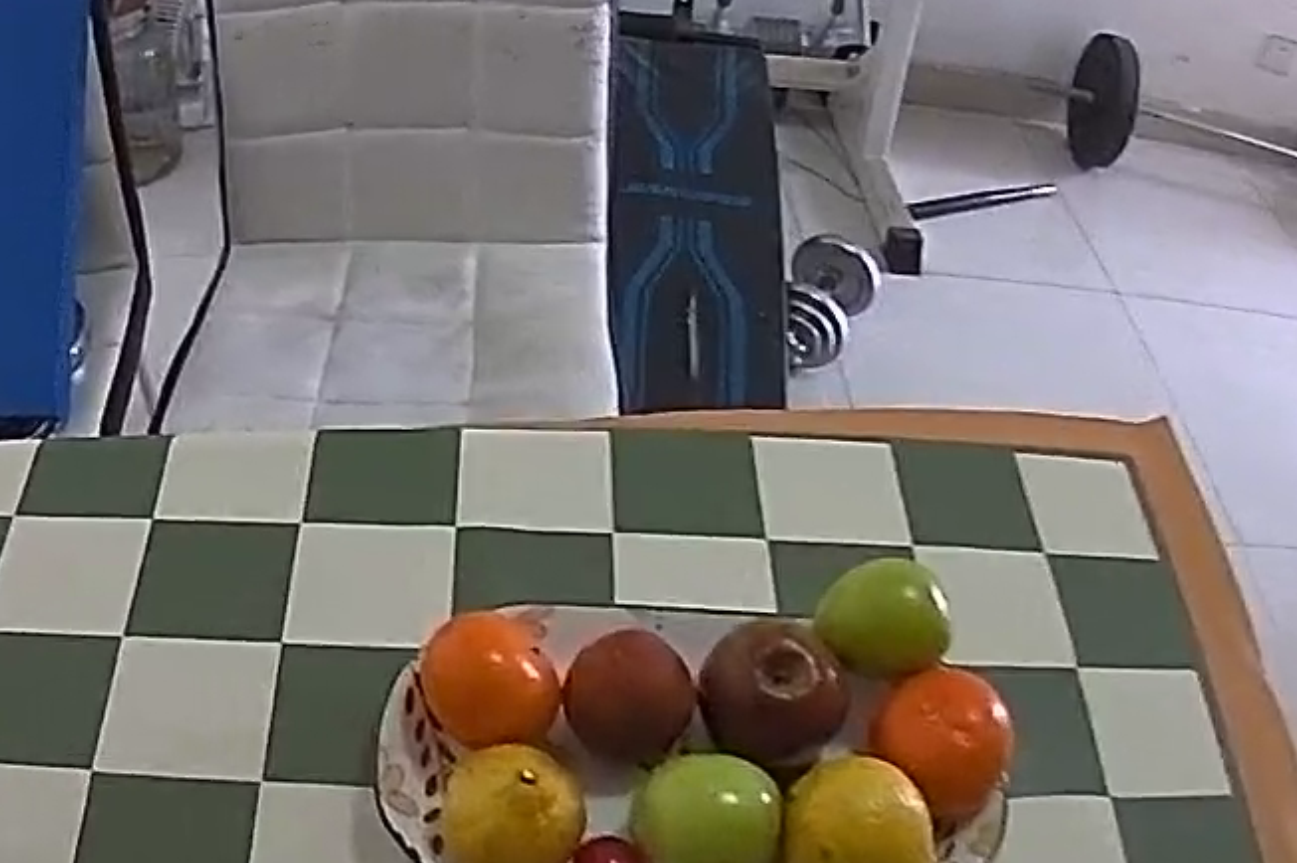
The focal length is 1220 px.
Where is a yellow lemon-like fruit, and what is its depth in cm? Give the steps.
Position in the image: (508, 818)
Edges: (440, 818), (585, 818)
Apparent size = 585 - 440 = 145 px
Physical size ≈ 5.6 cm
Distance from the camera = focal length × physical size / apparent size = 1220 × 5.6 / 145 = 47.1 cm
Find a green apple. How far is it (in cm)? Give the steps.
Position in the image: (707, 808)
Edges: (633, 806), (779, 835)
Apparent size = √((779 - 633)² + (835 - 806)²) = 149 px
Physical size ≈ 5.9 cm
Distance from the camera = focal length × physical size / apparent size = 1220 × 5.9 / 149 = 48.3 cm
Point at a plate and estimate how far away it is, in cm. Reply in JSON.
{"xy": [420, 754], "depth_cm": 51.9}
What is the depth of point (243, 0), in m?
1.049
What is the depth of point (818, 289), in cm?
176.3
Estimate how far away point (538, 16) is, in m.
1.061
